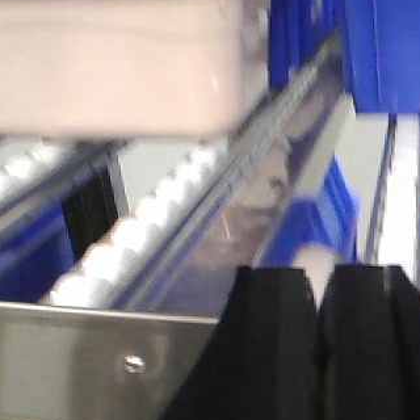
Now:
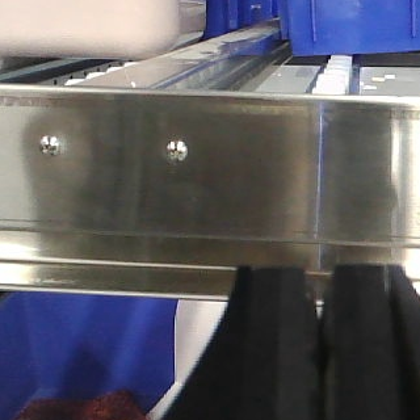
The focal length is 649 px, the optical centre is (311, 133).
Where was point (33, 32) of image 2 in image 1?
[103, 118]
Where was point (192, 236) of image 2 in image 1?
out of view
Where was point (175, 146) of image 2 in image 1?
hidden
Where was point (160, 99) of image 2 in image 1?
hidden
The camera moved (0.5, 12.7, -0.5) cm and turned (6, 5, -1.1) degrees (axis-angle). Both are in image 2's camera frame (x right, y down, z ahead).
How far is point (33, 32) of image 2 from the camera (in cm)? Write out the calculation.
Match in image 1: (103, 118)
Lens distortion: small
With the camera's turn undone = (103, 118) rotated by (-6, -5, 1.1) degrees = (38, 182)
Parallax in y = 182 - 32 = 150 px
Pixels from centre = 182 - 133 = 49 px
Depth = (focal length * move down - pixels from centre * move ahead) / parallax = (649 * 12.7 - 49 * (-0.5)) / 150 = (8242.3 - (-24.5)) / 150 = 8266.8 / 150 = 55.1 cm
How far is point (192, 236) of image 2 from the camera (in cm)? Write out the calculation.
Match in image 1: out of view, so can't triangulate
Estimated depth ≈ 29.4 cm
